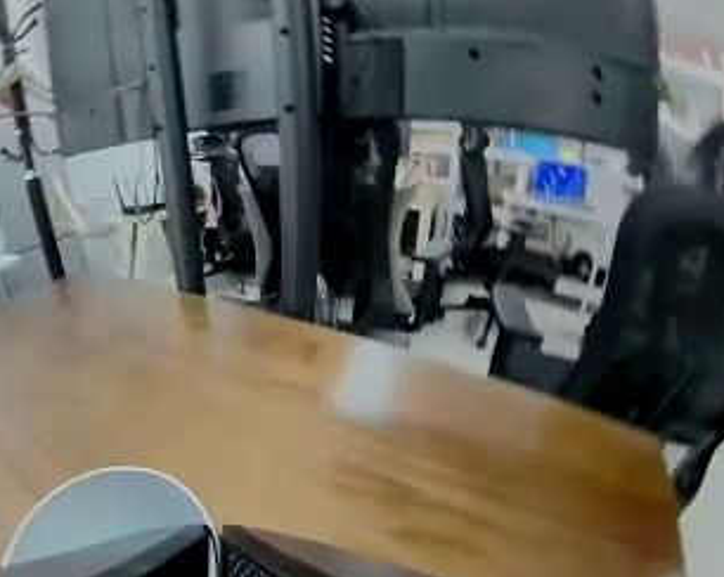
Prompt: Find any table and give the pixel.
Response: (247,386)

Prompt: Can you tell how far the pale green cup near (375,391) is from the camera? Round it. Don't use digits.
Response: no pale green cup in this image

